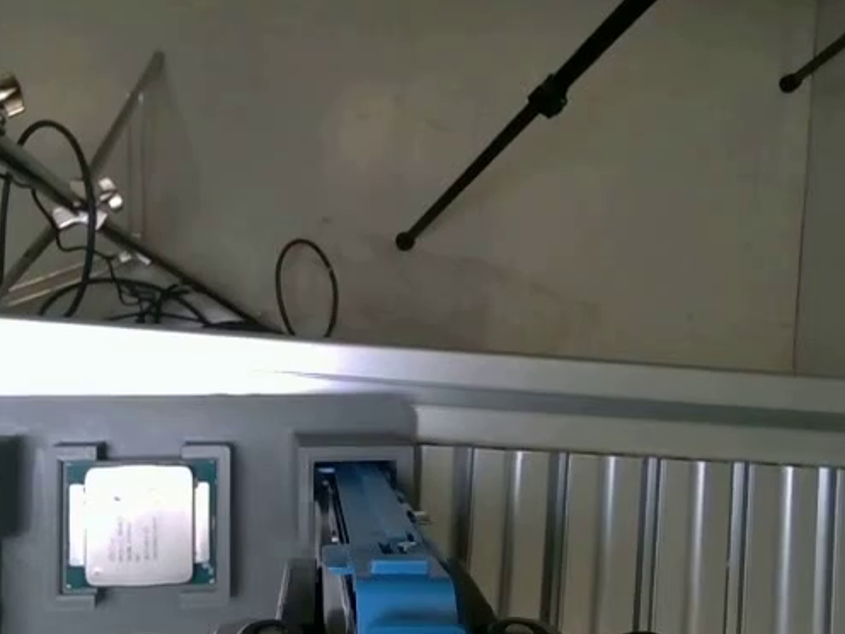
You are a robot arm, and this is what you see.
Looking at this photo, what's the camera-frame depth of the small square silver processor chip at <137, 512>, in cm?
23.7cm.
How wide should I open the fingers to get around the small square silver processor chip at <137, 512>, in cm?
3.9cm.
